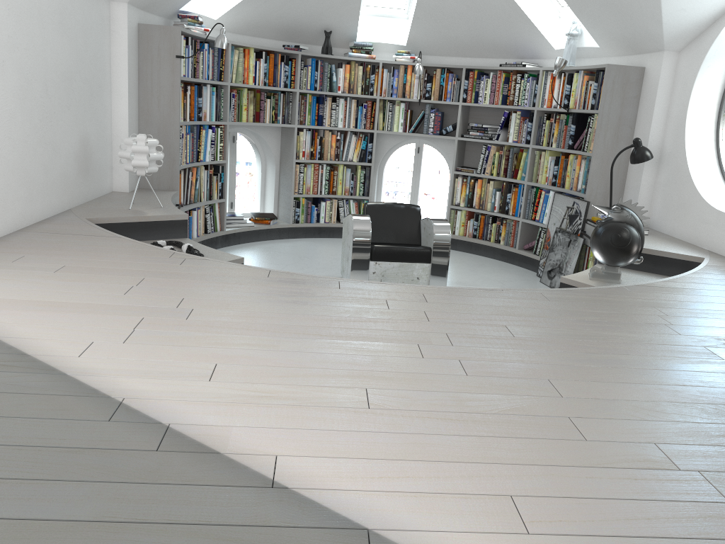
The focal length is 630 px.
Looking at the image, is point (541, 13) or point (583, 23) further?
point (541, 13)

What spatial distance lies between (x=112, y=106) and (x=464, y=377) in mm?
4097

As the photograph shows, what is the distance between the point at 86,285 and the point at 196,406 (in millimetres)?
1239

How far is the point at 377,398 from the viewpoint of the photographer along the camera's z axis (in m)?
1.85

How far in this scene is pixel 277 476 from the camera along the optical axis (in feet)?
4.68

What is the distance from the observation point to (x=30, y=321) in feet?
7.31

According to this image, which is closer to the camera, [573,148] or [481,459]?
[481,459]

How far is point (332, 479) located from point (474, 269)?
5152mm

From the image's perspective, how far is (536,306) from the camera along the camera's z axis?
2897 mm

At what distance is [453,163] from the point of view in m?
7.09

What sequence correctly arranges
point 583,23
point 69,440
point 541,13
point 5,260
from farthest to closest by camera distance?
point 541,13 → point 583,23 → point 5,260 → point 69,440

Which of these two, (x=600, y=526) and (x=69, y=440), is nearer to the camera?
(x=600, y=526)

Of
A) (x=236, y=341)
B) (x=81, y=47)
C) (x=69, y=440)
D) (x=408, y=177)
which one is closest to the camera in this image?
(x=69, y=440)

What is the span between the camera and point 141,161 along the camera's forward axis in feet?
14.4

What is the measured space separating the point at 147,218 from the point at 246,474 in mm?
3191

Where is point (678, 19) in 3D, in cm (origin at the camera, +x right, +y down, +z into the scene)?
(238, -176, 472)

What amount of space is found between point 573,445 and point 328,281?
5.23ft

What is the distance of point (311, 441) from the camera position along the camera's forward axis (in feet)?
5.20

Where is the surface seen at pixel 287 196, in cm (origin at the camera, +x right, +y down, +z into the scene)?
(-85, -64, 714)

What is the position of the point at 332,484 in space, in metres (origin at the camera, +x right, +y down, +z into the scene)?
(-0.07, 0.52, 1.41)

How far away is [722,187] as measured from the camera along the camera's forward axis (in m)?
4.87

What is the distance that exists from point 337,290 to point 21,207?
2023 millimetres

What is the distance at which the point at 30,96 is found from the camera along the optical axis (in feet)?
11.9
